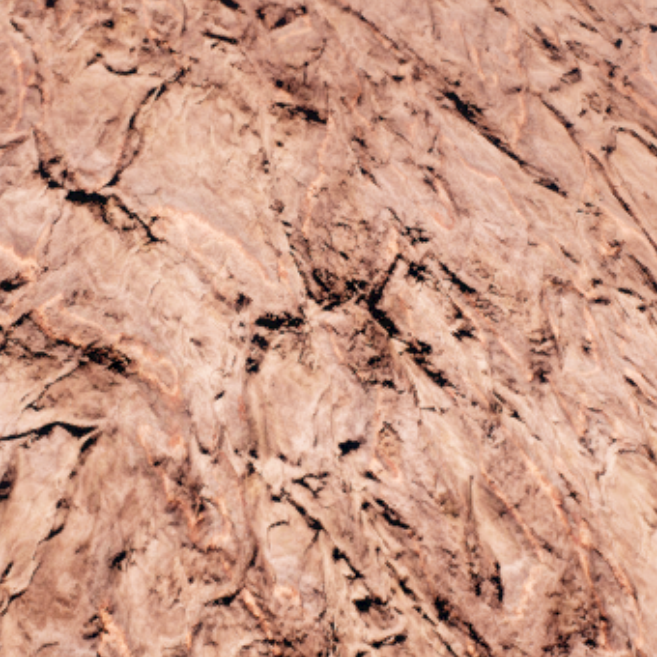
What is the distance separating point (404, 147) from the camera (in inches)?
138

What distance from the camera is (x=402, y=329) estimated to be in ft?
9.86

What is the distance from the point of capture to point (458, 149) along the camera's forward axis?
11.8 feet

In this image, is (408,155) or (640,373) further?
(408,155)

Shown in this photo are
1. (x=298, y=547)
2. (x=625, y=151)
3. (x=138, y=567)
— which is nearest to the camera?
(x=138, y=567)

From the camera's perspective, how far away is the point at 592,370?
3.13 m

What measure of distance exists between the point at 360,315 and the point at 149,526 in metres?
1.32

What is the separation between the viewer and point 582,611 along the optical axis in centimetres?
255

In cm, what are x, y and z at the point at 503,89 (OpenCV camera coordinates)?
(105, -147, 385)

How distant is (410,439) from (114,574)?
1.30 metres

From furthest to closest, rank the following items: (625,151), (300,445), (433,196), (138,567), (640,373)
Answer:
(625,151) > (433,196) > (640,373) > (300,445) > (138,567)

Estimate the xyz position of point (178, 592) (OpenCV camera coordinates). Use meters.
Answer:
(-0.56, 0.97, 2.28)

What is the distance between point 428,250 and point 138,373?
158 cm

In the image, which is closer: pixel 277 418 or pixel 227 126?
pixel 277 418

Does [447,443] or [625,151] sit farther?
[625,151]

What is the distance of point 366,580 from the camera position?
2.43 metres

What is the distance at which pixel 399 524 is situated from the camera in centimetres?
256

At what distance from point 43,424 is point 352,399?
1.33 metres

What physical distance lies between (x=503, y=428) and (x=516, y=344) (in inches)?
17.2

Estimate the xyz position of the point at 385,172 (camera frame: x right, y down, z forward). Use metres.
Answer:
(0.30, -0.86, 3.40)

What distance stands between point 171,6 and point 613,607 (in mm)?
3950

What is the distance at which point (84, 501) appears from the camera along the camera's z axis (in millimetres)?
2379

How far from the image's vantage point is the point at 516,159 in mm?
3645
